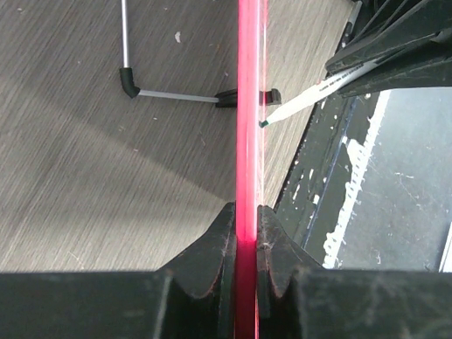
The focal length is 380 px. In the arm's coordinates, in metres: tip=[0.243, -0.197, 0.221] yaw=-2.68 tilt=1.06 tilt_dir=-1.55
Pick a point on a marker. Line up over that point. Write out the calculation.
Marker: pixel (317, 92)
Where the gripper would land: (96, 195)
Error right in the picture ≈ 0.088 m
Error up in the picture ≈ 0.069 m
Picture right, in the arm's axes = (cos(yaw), sin(yaw)) = (cos(-2.68), sin(-2.68)) = (-0.895, -0.445)
Picture up, in the arm's axes = (-sin(yaw), cos(yaw)) = (0.445, -0.895)
Move = error right * picture right + error up * picture up = 0.088 * (-0.895, -0.445) + 0.069 * (0.445, -0.895) = (-0.048, -0.101) m
Goal = tip + move = (0.243, -0.197) + (-0.048, -0.101) = (0.195, -0.298) m
Length of the move = sqrt((-0.048)^2 + (-0.101)^2) = 0.112 m
Lined up before the move (within 0.02 m)? 0.112 >= 0.02, so no
